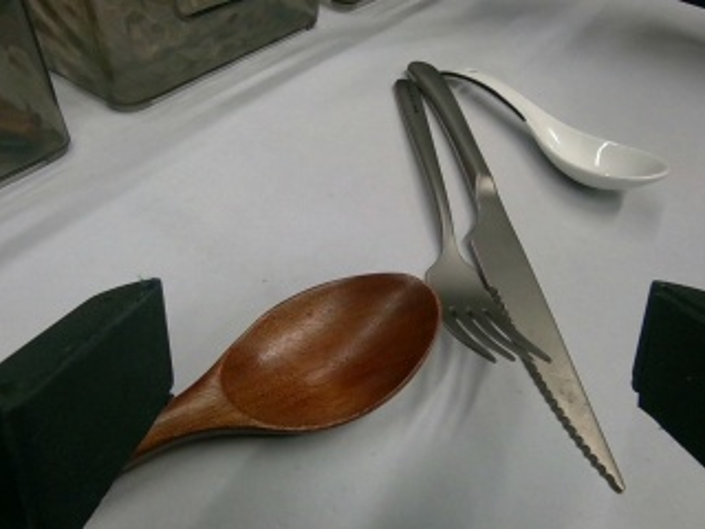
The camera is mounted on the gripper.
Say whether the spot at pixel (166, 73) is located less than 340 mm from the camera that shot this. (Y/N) Y
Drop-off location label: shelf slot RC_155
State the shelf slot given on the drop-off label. Shelf slot RC_155
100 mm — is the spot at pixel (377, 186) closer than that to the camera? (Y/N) N
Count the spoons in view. There are two spoons in view.
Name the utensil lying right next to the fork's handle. The serrated knife lies right next to the fork's handle.
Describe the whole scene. A wooden spoon, a metal fork, a serrated knife and a white spoon lie on a pale surface. Translucent containers stand in the background at the upper left. Dark gripper fingers show at the left and right edges.
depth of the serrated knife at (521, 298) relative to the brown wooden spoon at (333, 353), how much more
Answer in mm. Close to 33 mm.
